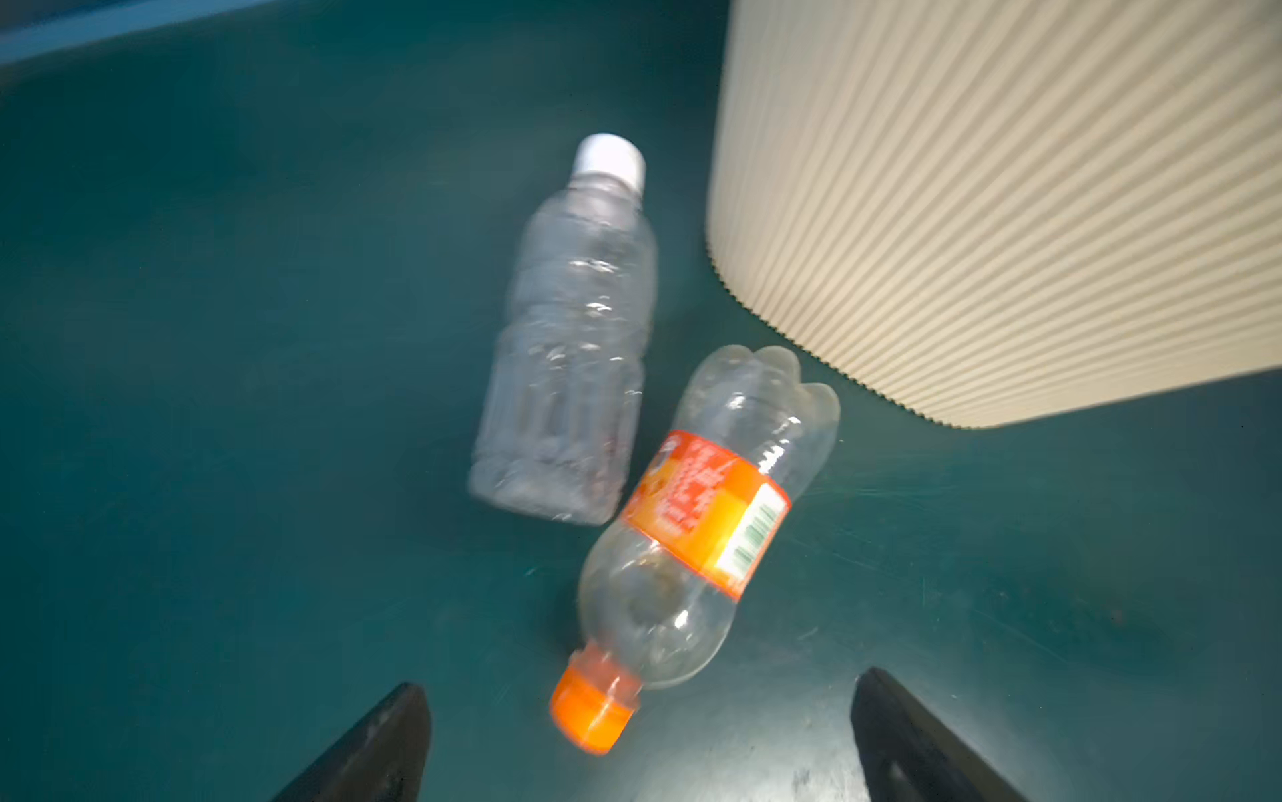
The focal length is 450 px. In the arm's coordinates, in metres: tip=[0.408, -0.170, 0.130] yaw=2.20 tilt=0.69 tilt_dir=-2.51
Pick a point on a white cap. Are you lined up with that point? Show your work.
White cap: at (607, 154)
Going straight down, the gripper lands at: (629, 633)
Error right in the image ≈ -0.009 m
Error up in the image ≈ 0.187 m
Image right, in the arm's axes = (cos(yaw), sin(yaw)) = (cos(2.20), sin(2.20)) = (-0.589, 0.808)
Image up, in the arm's axes = (-sin(yaw), cos(yaw)) = (-0.808, -0.589)
Move = error right × image right + error up × image up = -0.009 × (-0.589, 0.808) + 0.187 × (-0.808, -0.589) = (-0.146, -0.117) m
Target = tip + move = (0.408, -0.170) + (-0.146, -0.117) = (0.262, -0.287) m
Length of the move = √((-0.146)² + (-0.117)²) = 0.187 m
Lined up (within 0.02 m)? 0.187 ≥ 0.02, so no
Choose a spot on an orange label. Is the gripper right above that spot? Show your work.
Orange label: at (705, 502)
Going straight down, the gripper lands at: (629, 633)
Error right in the image ≈ 0.027 m
Error up in the image ≈ 0.042 m
Image right, in the arm's axes = (cos(yaw), sin(yaw)) = (cos(2.20), sin(2.20)) = (-0.589, 0.808)
Image up, in the arm's axes = (-sin(yaw), cos(yaw)) = (-0.808, -0.589)
Move = error right × image right + error up × image up = 0.027 × (-0.589, 0.808) + 0.042 × (-0.808, -0.589) = (-0.050, -0.003) m
Target = tip + move = (0.408, -0.170) + (-0.050, -0.003) = (0.358, -0.173) m
Length of the move = √((-0.050)² + (-0.003)²) = 0.050 m
Lined up (within 0.02 m)? 0.050 ≥ 0.02, so no
